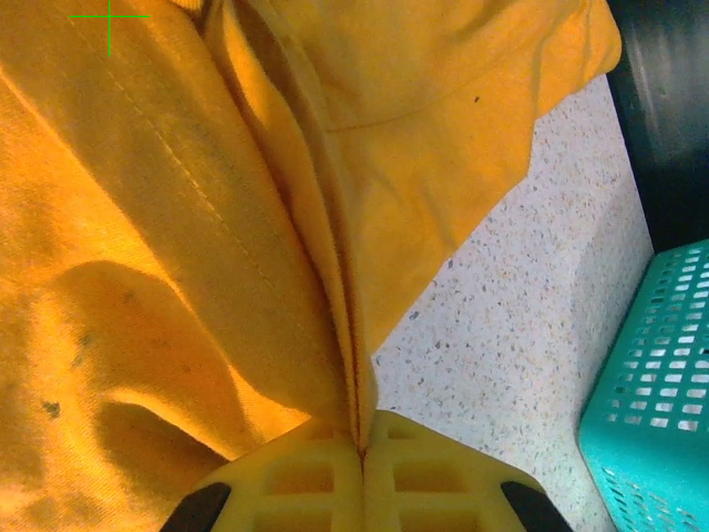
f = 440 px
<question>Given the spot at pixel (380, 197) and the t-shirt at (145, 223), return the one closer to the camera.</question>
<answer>Going with the t-shirt at (145, 223).</answer>
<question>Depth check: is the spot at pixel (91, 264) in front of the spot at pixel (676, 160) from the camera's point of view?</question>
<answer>Yes.</answer>
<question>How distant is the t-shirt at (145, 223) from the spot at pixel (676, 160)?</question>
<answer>approx 394 millimeters</answer>
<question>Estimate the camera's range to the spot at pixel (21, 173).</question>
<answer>Around 90 millimeters.</answer>
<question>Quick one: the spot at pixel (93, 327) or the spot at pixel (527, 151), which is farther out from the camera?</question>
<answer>The spot at pixel (527, 151) is deeper.</answer>
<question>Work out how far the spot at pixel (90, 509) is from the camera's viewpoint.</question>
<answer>Somewhere near 96 millimeters.</answer>
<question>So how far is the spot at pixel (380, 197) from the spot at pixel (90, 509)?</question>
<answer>Roughly 120 millimeters.</answer>
